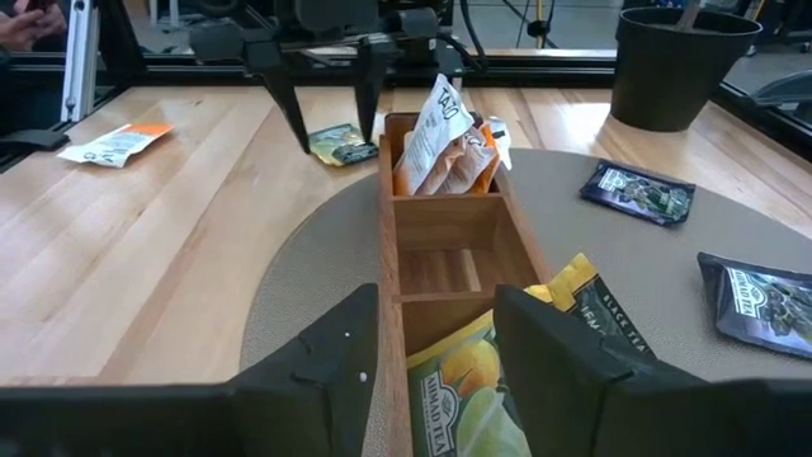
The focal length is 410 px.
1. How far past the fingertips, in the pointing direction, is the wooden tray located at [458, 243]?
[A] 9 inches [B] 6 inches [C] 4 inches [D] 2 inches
[B] 6 inches
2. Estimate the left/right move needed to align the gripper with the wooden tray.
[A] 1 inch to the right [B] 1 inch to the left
[A] 1 inch to the right
